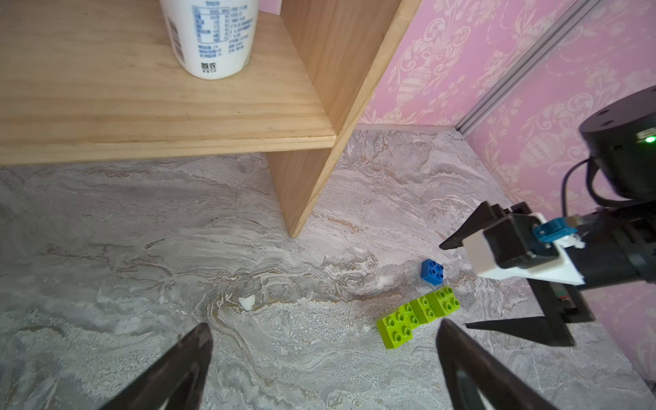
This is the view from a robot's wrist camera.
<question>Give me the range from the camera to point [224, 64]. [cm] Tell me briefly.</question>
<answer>Around 18.7 centimeters.</answer>
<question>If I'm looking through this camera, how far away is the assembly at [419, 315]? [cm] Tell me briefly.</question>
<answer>Close to 33.4 centimeters.</answer>
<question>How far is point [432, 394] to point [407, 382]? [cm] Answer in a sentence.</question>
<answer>It's about 4.1 centimeters.</answer>
